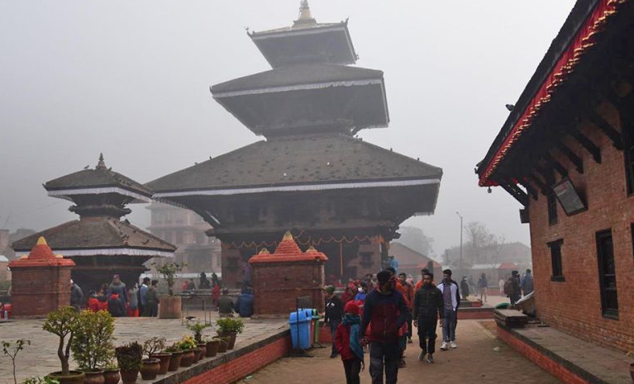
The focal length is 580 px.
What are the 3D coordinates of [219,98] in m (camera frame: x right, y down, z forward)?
(-5.49, -5.24, 32.37)

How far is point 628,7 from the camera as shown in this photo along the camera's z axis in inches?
226

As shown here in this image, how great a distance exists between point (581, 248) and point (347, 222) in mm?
16364

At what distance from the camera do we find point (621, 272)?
29.4ft

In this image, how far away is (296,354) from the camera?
40.6 feet

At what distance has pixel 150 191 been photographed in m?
28.8

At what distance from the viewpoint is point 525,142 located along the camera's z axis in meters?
11.7

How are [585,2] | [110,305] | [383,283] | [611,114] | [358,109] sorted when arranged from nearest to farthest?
[585,2]
[383,283]
[611,114]
[110,305]
[358,109]

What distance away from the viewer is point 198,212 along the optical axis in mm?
29781

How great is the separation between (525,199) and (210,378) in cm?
1081

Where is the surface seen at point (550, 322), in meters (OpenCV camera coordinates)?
(5.45, 3.05, 13.52)

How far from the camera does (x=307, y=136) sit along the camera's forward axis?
1295 inches

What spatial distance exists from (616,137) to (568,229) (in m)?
3.51

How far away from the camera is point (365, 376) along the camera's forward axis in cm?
996

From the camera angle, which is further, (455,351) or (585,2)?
(455,351)

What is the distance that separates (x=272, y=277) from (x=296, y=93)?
1869 centimetres

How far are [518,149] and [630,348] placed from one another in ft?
16.0

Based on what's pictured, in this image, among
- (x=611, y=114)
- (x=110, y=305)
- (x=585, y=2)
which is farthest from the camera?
(x=110, y=305)

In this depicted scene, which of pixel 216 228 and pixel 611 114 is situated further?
pixel 216 228

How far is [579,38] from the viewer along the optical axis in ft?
21.5

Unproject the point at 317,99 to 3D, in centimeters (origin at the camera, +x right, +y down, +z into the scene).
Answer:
(-2, -524, 3279)

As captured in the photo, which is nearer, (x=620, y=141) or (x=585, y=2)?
(x=585, y=2)

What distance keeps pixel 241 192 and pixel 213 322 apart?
12.1 metres
